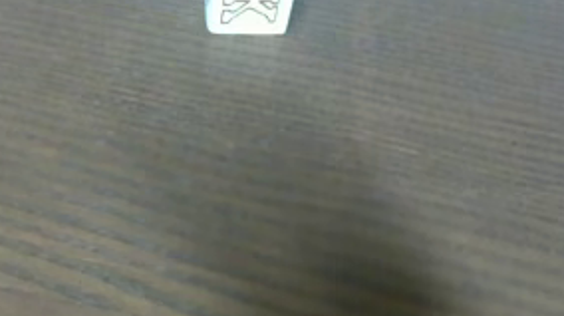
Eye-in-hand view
Input: Work out how far the spot at pixel (551, 76) is from the camera's viewpoint. Report lengths in cm.
Output: approx. 25.7cm
Input: Give the depth of the spot at pixel (443, 112) relative to the camera. Report lengths in cm.
Output: approx. 24.0cm
Input: I'd like to know which is nearer the camera: the spot at pixel (16, 229) or the spot at pixel (140, 54).
Output: the spot at pixel (16, 229)
Input: How far does the spot at pixel (563, 295) lie from the point of view of this shot, in cm?
Output: approx. 20.7cm
Input: Tell me how far into the scene the spot at pixel (344, 205) sits, measured from the camera. Report lengths in cm.
Output: approx. 21.2cm
Input: What's the range from the camera to the spot at pixel (157, 68), in cm?
Output: approx. 23.1cm
Input: Give me the direct distance from the spot at pixel (16, 229) to the spot at pixel (140, 54). Report lengths in cm.
Output: approx. 8.1cm
